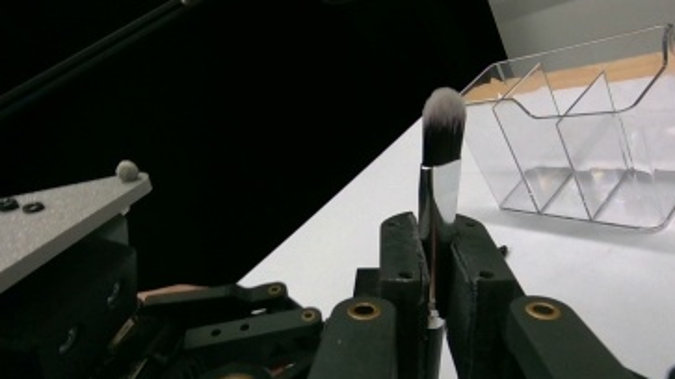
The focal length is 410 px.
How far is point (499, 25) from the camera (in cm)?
149.2
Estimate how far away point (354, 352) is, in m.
0.06
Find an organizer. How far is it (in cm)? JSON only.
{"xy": [595, 130], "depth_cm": 22.0}
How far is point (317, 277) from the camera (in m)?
0.41
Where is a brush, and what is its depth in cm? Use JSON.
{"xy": [441, 155], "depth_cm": 8.4}
